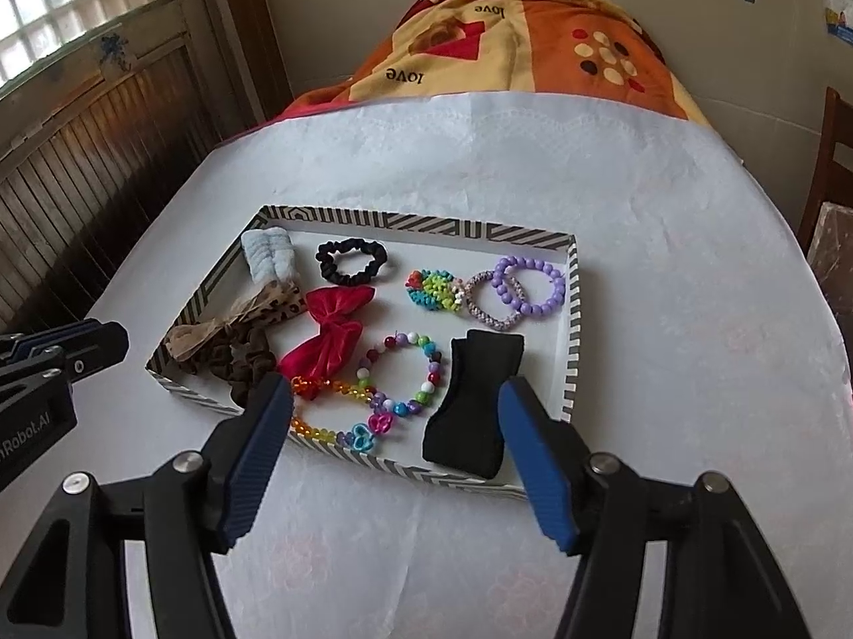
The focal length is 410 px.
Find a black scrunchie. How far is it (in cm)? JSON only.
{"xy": [368, 247], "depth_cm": 40.0}
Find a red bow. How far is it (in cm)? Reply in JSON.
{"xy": [319, 357], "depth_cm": 31.2}
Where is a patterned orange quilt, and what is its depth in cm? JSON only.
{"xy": [482, 32], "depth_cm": 56.8}
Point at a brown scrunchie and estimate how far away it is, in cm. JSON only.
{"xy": [235, 355], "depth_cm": 32.8}
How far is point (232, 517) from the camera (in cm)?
6.8
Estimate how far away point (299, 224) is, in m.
0.439
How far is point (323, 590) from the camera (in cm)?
20.0
